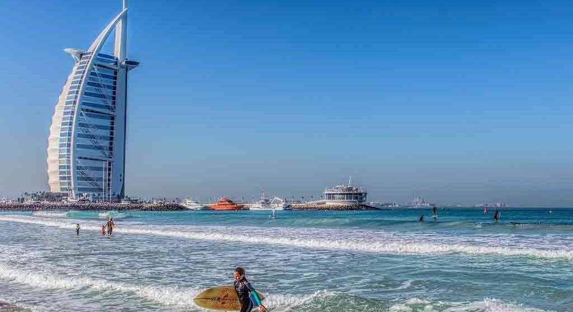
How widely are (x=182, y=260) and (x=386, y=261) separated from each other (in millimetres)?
10191

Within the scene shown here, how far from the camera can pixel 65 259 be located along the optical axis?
24.2 metres

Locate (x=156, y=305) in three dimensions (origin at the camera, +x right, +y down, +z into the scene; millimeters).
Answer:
(-3893, 4481, 14242)

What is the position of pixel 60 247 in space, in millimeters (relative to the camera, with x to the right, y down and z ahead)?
(-14695, 5991, 30844)

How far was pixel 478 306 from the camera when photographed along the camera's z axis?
13016mm

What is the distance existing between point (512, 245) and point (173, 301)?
23.1 metres

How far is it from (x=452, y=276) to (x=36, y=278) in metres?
16.2

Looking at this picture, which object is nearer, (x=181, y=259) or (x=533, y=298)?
(x=533, y=298)

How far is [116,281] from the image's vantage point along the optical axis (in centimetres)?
1769

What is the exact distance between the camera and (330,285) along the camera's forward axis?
54.9 feet

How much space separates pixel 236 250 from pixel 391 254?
9.44 metres

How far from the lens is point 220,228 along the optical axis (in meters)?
53.4

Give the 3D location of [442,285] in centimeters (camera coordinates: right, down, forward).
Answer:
(534, 444, 1625)

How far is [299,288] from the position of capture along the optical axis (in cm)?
1628

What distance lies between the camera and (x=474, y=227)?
52094mm

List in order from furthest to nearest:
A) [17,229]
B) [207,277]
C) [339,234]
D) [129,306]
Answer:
[17,229]
[339,234]
[207,277]
[129,306]

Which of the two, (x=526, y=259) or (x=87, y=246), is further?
(x=87, y=246)

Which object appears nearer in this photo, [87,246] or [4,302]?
[4,302]

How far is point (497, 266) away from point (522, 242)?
12.9m

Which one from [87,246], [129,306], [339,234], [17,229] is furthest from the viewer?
[17,229]

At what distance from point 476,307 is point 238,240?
25774 mm

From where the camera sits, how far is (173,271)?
66.3 ft

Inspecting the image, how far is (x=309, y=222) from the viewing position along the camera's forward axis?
70250 mm
